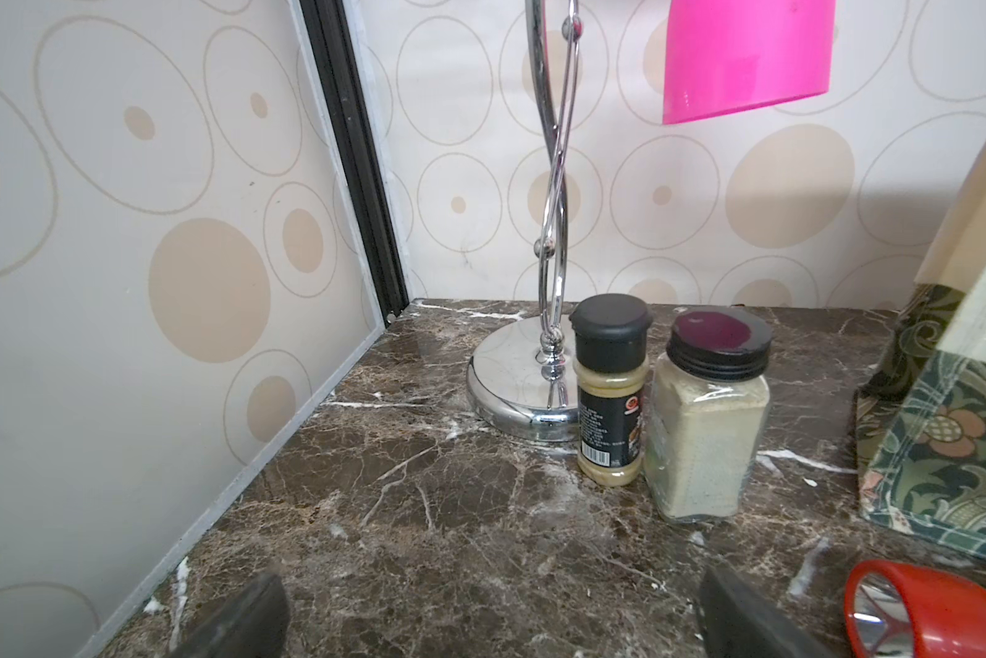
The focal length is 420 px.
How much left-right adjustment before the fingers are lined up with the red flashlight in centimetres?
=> 16.1 centimeters to the right
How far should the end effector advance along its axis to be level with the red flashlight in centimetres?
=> 2.4 centimeters
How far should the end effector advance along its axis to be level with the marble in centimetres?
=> 8.0 centimeters
